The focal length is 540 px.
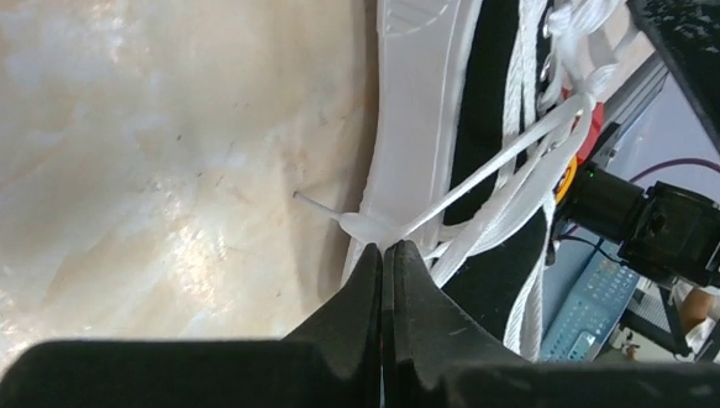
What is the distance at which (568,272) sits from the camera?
0.815 metres

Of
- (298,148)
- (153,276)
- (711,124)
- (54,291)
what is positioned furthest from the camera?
(711,124)

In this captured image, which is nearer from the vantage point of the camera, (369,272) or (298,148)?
(369,272)

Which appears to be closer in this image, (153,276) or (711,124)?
(153,276)

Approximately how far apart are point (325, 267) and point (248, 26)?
0.123 meters

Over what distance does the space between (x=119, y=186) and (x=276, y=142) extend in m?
0.052

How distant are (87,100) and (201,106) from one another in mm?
31

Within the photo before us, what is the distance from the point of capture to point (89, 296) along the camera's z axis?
147 mm

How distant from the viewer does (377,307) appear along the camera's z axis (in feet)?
0.321

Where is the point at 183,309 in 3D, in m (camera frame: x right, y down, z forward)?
(-0.058, 0.034, 0.180)

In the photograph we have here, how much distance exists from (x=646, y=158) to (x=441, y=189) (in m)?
0.753

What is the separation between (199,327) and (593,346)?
844 millimetres

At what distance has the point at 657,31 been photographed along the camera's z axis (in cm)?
20.7

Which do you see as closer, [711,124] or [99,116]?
[99,116]

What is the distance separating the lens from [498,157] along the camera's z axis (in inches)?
6.82

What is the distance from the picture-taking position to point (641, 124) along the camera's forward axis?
718mm

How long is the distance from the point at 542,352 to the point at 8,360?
93.5 cm

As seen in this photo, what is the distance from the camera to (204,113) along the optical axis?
0.480 feet

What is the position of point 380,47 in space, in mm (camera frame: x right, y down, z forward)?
(7, -52, 175)

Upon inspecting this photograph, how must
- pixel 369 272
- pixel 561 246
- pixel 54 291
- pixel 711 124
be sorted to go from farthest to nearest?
1. pixel 561 246
2. pixel 711 124
3. pixel 54 291
4. pixel 369 272

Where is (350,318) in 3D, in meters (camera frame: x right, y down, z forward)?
(-0.002, 0.019, 0.091)

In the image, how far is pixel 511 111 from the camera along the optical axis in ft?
0.563

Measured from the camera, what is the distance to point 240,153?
0.165 meters
